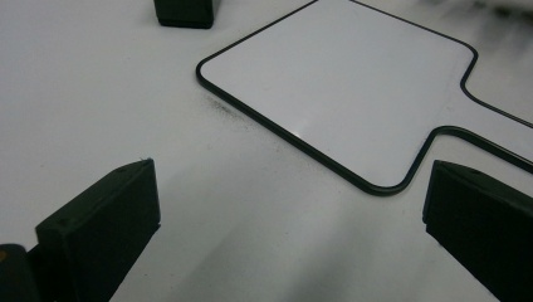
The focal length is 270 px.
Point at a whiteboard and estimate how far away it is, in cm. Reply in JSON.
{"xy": [352, 82], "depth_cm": 20.3}
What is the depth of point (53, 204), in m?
0.133
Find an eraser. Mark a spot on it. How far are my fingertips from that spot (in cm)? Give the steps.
Where the fingertips would meet: at (289, 169), depth ≈ 11.4 cm
Eraser: at (184, 14), depth ≈ 23.1 cm
Ahead = object depth - fingertip depth = 23.1 - 11.4 = 11.7 cm
Right of the fingertips ≈ -8.0 cm
Down from the fingertips ≈ -12.4 cm
Straight-line distance = √(ahead² + right² + down²) = √(11.7² + (-8.0)² + (-12.4)²) = 18.8 cm
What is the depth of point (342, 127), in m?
0.173
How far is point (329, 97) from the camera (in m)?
0.190
